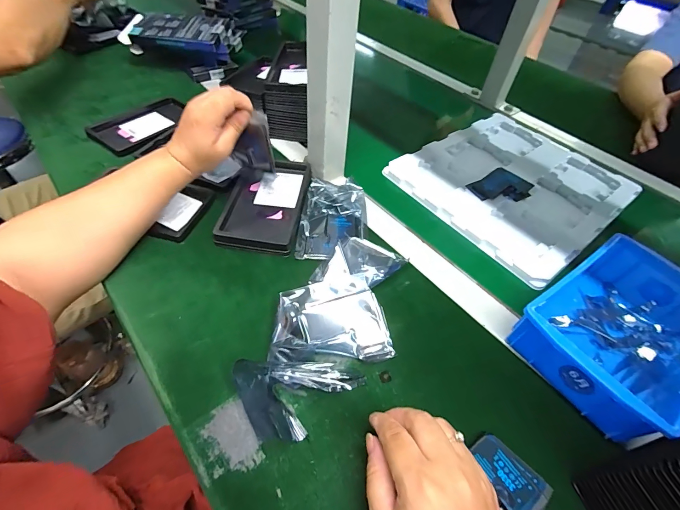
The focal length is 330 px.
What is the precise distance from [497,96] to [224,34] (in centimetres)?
57.6

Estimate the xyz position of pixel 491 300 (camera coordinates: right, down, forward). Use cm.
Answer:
(18.0, 5.4, 39.4)

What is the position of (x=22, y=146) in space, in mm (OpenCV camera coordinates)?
(-1066, -363, 1115)

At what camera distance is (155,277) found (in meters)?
0.371

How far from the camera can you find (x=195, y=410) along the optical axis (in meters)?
0.289

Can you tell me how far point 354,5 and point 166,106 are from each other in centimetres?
41.3

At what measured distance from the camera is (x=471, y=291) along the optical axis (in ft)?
1.313

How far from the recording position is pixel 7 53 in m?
0.445

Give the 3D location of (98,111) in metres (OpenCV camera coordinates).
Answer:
(-0.434, -0.258, 0.596)

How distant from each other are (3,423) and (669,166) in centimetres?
97.7

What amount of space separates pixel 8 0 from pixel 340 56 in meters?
0.504

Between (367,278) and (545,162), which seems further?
(545,162)

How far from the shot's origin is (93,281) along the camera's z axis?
0.352 m

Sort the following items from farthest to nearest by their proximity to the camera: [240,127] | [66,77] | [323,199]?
[66,77], [323,199], [240,127]

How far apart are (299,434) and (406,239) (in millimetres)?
267

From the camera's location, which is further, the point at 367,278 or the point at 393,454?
the point at 367,278

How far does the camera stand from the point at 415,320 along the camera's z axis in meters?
0.366

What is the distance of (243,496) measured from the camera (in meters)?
0.254

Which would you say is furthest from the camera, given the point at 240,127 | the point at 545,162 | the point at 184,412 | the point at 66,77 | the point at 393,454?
the point at 66,77

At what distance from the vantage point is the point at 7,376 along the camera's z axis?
0.837 feet

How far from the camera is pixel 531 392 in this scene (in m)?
0.325

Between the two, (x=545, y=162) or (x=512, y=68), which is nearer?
(x=545, y=162)

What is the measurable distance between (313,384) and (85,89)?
27.48 inches
